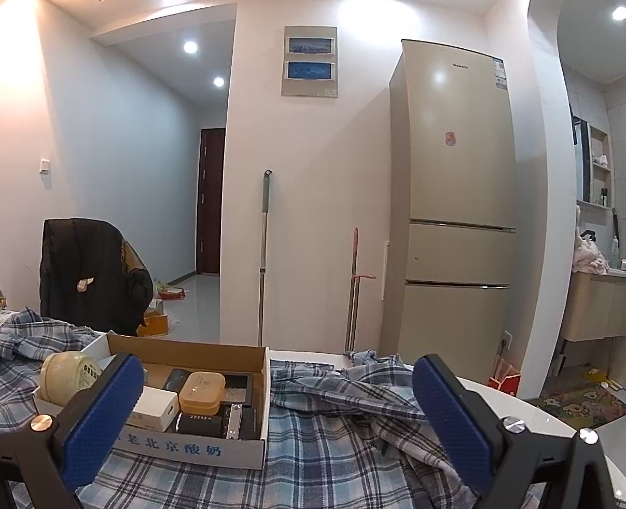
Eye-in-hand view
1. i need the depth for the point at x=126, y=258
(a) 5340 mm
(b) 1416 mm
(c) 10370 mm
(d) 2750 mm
b
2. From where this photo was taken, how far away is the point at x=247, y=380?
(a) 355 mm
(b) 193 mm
a
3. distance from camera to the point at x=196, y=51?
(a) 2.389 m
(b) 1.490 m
a
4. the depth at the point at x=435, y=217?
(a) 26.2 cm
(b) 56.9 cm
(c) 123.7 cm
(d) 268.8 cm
c
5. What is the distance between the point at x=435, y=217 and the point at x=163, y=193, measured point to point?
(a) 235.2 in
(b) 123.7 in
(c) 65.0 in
b
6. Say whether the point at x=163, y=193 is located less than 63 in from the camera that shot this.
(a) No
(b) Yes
a
